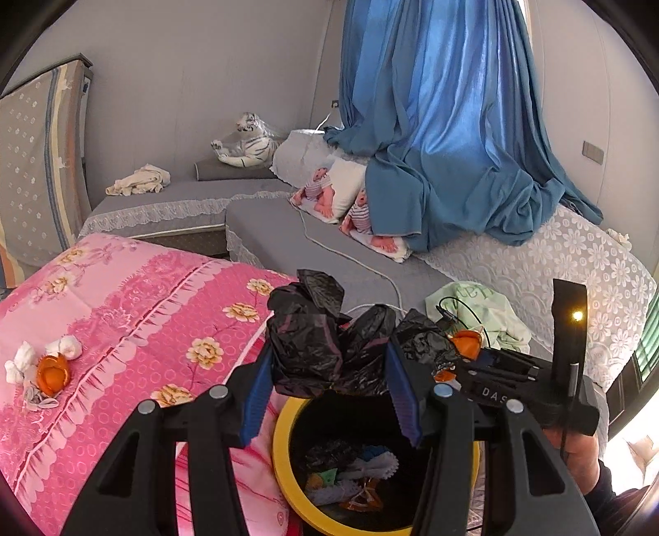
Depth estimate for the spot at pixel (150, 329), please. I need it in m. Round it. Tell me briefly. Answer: 0.29 m, roughly.
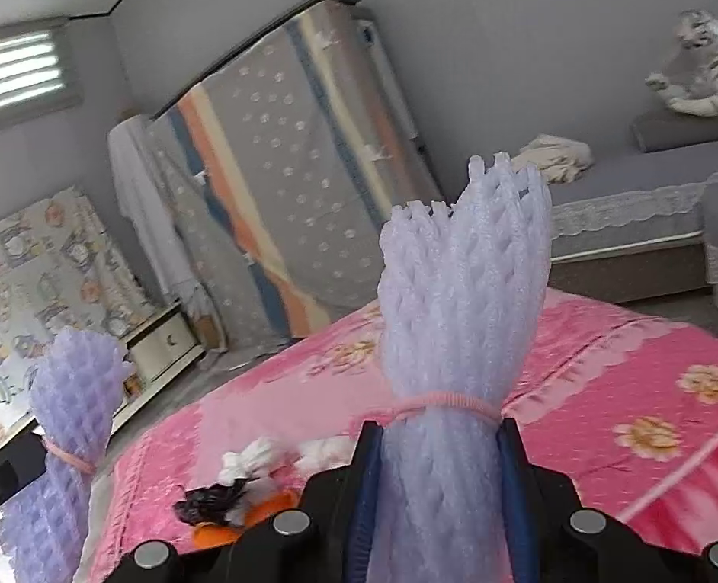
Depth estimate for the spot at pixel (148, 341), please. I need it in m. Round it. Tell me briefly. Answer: 2.93 m, roughly.
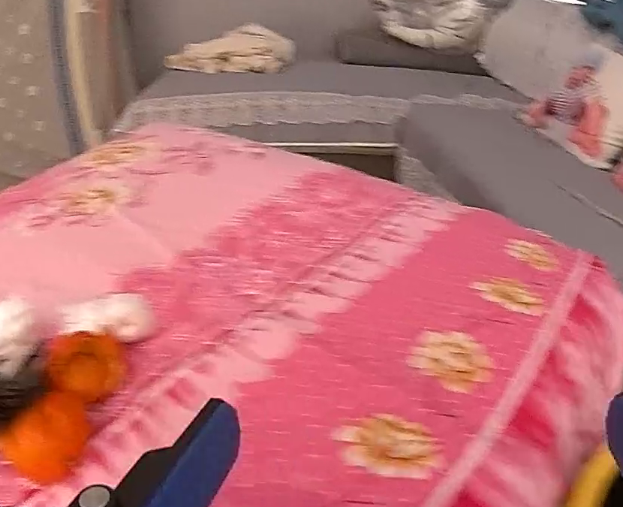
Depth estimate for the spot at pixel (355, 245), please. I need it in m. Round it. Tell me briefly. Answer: 0.41 m, roughly.
